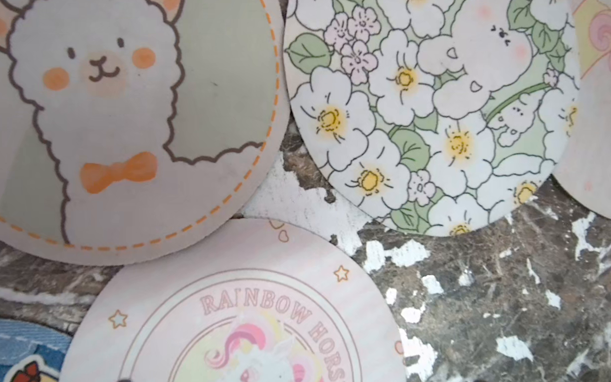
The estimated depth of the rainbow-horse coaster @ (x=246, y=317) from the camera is 17 centimetres.
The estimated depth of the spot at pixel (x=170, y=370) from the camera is 17 centimetres.
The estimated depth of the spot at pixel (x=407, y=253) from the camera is 19 centimetres.
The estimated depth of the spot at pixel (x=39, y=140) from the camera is 16 centimetres.
